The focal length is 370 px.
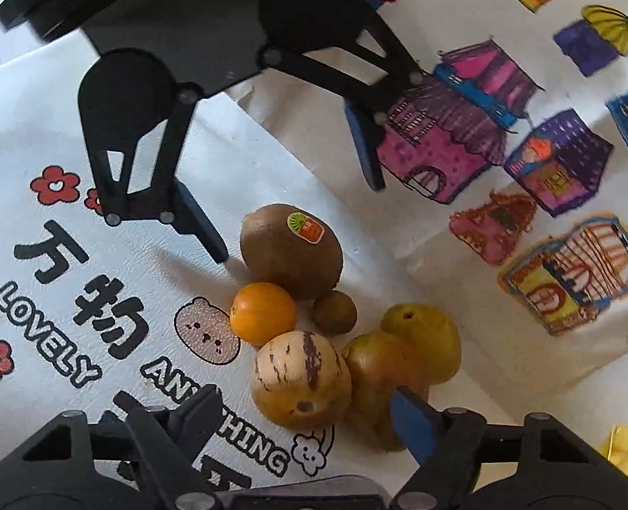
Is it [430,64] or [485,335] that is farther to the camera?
[485,335]

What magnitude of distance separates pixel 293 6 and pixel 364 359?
0.171 metres

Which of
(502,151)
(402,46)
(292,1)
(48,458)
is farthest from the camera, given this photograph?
(502,151)

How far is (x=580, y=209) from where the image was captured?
0.202 meters

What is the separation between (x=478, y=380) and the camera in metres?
0.302

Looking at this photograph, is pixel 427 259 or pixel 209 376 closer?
pixel 209 376

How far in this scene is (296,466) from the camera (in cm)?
17.3

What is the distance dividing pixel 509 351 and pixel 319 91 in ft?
0.801

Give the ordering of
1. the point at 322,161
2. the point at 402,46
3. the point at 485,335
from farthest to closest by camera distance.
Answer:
the point at 485,335 → the point at 322,161 → the point at 402,46

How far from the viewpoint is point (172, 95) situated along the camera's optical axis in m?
0.143

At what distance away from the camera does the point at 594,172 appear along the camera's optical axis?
18.6cm

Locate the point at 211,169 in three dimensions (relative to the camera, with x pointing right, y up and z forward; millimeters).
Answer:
(-72, 62, 259)

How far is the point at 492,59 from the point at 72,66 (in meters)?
0.304

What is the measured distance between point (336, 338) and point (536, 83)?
20.4 centimetres

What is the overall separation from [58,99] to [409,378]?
0.971 ft

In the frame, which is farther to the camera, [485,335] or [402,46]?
[485,335]

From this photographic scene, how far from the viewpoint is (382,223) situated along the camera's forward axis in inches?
10.11

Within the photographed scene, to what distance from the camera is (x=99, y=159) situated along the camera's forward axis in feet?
0.492

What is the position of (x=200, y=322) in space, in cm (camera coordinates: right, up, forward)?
(-6.0, -3.4, 19.0)

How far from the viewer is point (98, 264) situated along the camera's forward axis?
6.80 inches

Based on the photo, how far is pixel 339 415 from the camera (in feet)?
0.564

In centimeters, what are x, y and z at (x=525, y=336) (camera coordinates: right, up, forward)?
(16.6, -5.9, 26.0)

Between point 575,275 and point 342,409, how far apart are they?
19.0cm
